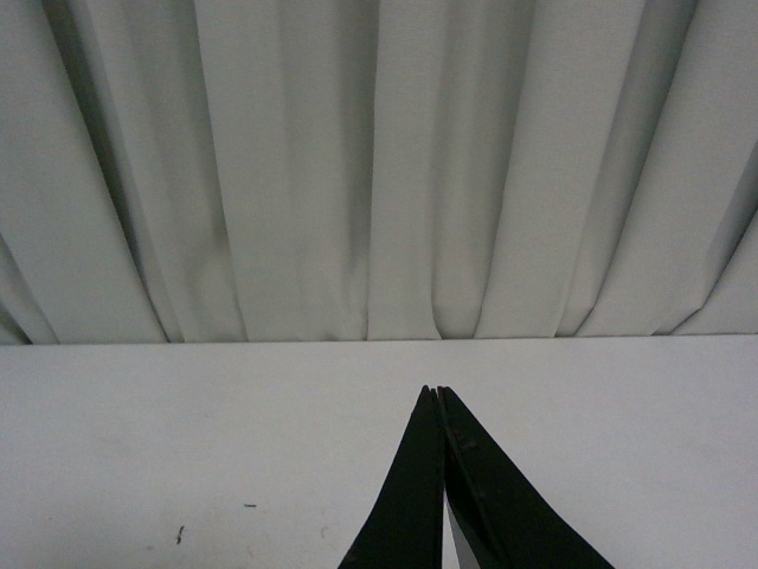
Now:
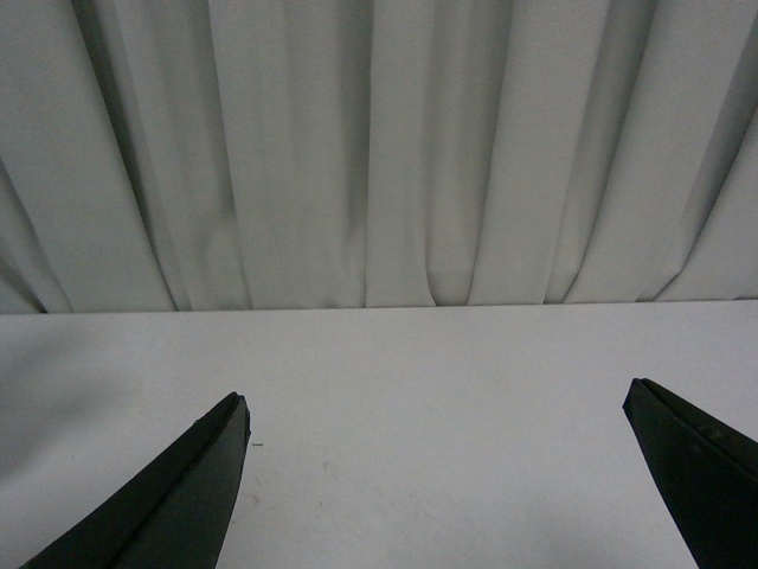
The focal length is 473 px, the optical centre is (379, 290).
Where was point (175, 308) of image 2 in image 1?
[167, 340]
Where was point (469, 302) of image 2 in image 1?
[477, 335]
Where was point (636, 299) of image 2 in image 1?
[653, 333]
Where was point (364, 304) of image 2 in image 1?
[365, 336]
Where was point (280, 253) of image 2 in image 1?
[276, 285]
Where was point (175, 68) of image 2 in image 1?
[161, 93]
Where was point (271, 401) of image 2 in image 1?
[266, 450]
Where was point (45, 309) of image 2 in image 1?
[30, 340]
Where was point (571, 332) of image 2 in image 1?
[585, 369]
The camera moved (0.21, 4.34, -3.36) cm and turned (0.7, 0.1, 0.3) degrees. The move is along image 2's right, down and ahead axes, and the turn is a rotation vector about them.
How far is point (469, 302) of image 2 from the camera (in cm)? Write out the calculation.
In image 1: (477, 335)
Lens distortion: small
Without the rotation = (477, 335) rotated by (-0.7, -0.1, -0.3) degrees = (477, 340)
Shift in y = 340 - 302 = 38 px
Pixels from centre = 340 - 290 = 50 px
Depth = (focal length × move down - pixels from centre × move ahead) / shift = (473 × 4.34 - 50 × (-3.36)) / 38 = (2052.82 - (-168)) / 38 = 2220.82 / 38 = 58.4 cm
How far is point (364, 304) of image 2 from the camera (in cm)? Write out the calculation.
In image 1: (365, 336)
Lens distortion: small
Without the rotation = (365, 336) rotated by (-0.7, -0.1, -0.3) degrees = (364, 342)
Shift in y = 342 - 304 = 38 px
Pixels from centre = 342 - 290 = 52 px
Depth = (focal length × move down - pixels from centre × move ahead) / shift = (473 × 4.34 - 52 × (-3.36)) / 38 = (2052.82 - (-174.72)) / 38 = 2227.54 / 38 = 58.6 cm
